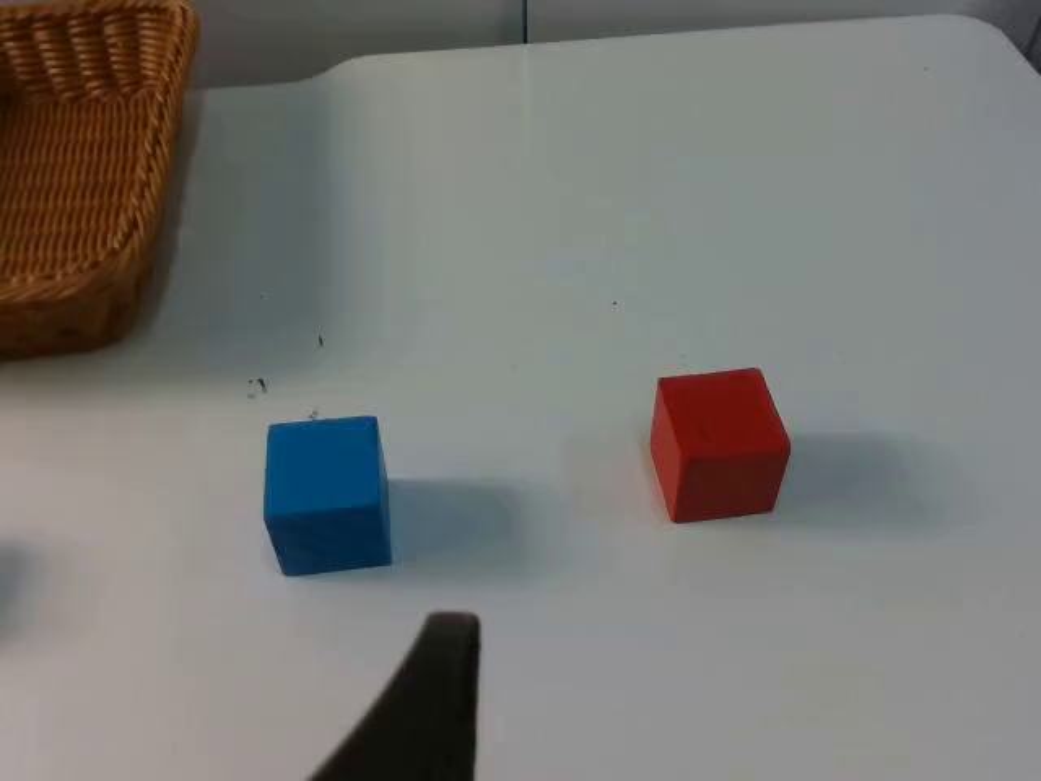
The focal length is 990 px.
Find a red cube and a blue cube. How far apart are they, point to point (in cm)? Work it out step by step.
Red cube: pixel (719, 443), depth ≈ 43.5 cm
Blue cube: pixel (327, 495), depth ≈ 42.3 cm
Gap across the image ≈ 17.1 cm
Depth gap = 43.5 - 42.3 = 1.2 cm
Total distance = √(gap across the image² + depth gap²) = √(17.1² + 1.2²) = 17.1 cm
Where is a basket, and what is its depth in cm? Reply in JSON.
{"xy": [83, 165], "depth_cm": 65.6}
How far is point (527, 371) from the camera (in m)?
0.539
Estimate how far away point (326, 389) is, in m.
0.531
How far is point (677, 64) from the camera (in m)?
0.744
